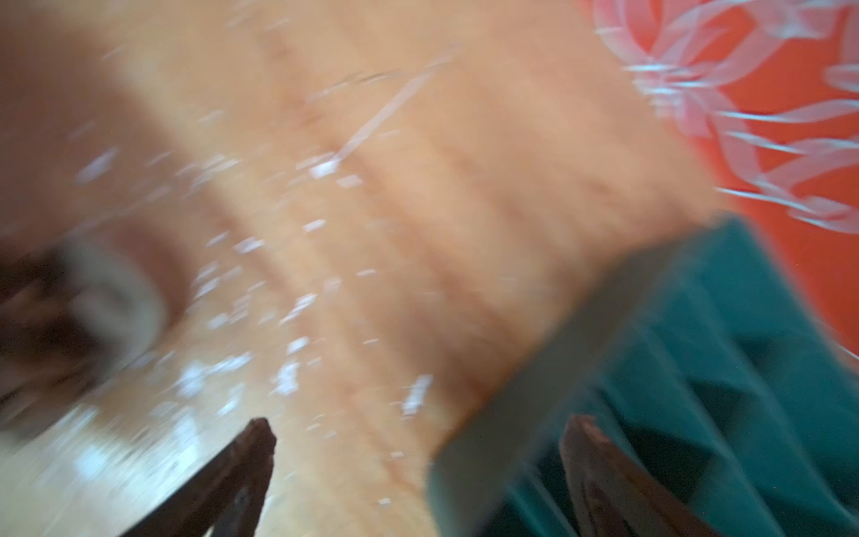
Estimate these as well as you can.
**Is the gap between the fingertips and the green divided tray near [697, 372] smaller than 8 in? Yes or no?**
no

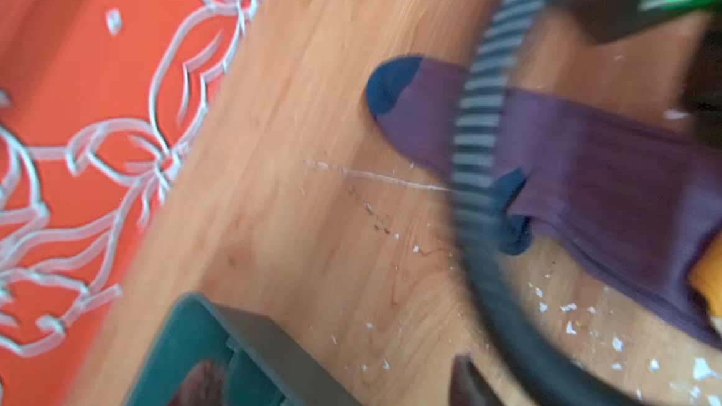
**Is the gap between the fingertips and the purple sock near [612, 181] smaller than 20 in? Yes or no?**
yes

